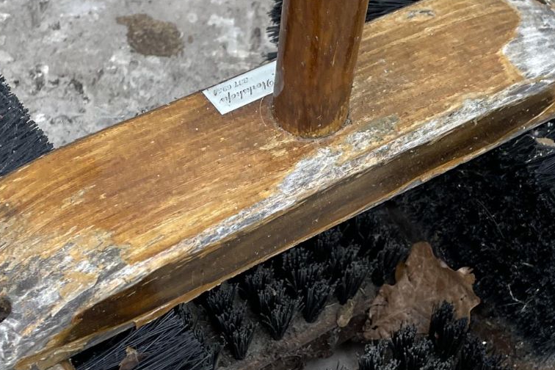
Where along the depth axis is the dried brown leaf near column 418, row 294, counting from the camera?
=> That's 74.0 centimetres.
